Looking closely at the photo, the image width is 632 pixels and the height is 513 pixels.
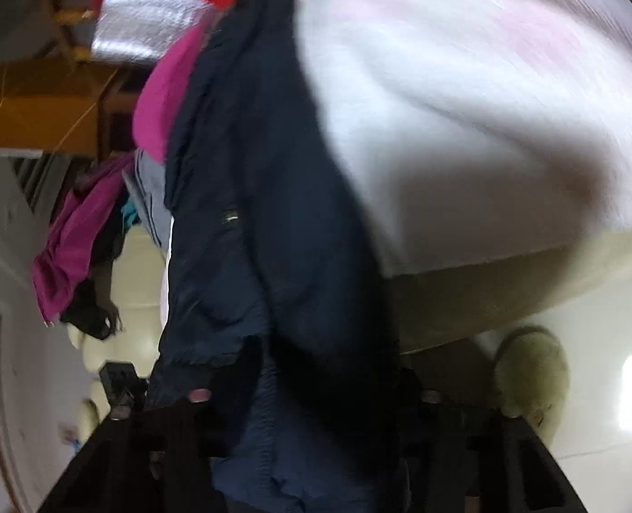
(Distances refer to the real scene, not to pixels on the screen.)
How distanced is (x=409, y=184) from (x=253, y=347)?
0.094 metres

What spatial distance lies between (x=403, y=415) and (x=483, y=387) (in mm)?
418

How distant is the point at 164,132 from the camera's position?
618mm

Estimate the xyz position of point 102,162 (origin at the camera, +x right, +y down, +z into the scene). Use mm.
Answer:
(-1063, -490, 1034)

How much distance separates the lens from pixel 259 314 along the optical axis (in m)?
0.127

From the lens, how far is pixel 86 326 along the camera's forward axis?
27.16 inches

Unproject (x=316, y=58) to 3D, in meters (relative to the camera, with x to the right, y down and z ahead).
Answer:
(0.001, -0.096, 0.110)

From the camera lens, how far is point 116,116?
849mm

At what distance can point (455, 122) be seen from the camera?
0.067 metres

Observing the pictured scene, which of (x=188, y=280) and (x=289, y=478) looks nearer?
(x=289, y=478)

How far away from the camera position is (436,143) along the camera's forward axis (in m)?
0.072

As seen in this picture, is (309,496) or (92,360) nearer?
(309,496)

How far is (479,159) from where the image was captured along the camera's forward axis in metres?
0.066

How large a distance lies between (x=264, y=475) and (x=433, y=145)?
0.139 metres

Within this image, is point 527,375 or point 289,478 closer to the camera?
point 289,478

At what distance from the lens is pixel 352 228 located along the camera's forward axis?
0.097 meters

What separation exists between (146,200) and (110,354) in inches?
22.68

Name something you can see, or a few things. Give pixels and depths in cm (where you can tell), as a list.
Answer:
- white-pink blanket (463, 109): 6.4 cm
- navy jacket (259, 222)
